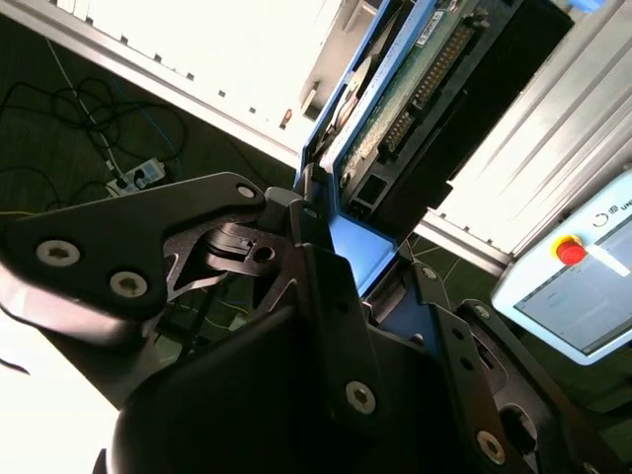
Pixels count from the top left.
> From the camera, how far is the blue rail at 359,253 in centimeters? Tell me briefly.
13.4 centimetres.
> camera-to-pendant at 582,286 minus camera-to-surface at 213,54 in centimeters? Tell me briefly.
by 8.5 centimetres
> How far is the disk at 415,90 from me, looking through this camera in centimeters? Tell me briefly.
Around 11.7 centimetres.
> Report the point-to-point distance between the blue rail at 359,253 and the pendant at 582,286. [centimeters] Tell me briefly.
Estimated: 52.4 centimetres.
> Does the surface at 485,35 sit beyond the 7 centimetres mark from the camera?
Yes.
> Of the surface at 622,394 and the surface at 128,171, which is a longer way from the camera? Answer in a sentence.
The surface at 622,394 is further.
> Estimate the distance between the camera and the surface at 264,329. [centimeters] Answer in a sentence.
I'd say 7.8 centimetres.
